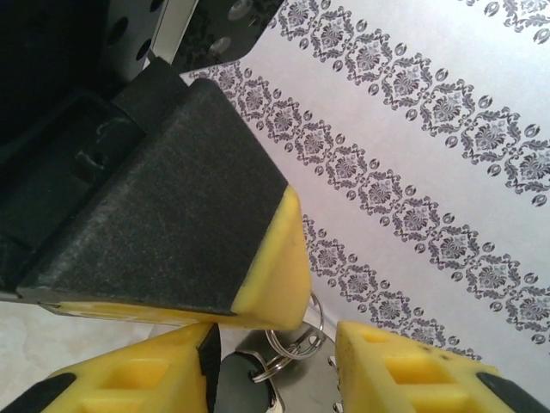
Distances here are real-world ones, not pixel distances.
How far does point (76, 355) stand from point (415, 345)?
335mm

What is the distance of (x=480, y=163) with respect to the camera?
413 mm

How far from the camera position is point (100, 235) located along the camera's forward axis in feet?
0.189

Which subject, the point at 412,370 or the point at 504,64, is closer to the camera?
the point at 412,370

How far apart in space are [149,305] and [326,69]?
0.473 m

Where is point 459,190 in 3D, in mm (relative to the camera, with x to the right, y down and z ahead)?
(236, -25, 430)

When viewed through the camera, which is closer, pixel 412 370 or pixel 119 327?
pixel 412 370

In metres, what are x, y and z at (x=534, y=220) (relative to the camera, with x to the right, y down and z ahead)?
(0.311, 0.013, 0.400)

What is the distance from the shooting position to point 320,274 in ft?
1.784

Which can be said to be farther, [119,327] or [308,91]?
[308,91]

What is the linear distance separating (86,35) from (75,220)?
3.2 centimetres

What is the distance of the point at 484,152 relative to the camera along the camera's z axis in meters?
0.409

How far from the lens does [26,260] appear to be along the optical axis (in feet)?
0.194

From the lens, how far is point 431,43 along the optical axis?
1.344 feet

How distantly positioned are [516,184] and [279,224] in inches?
17.01

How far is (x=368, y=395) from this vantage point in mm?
63

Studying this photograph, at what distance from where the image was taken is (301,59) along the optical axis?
485 millimetres
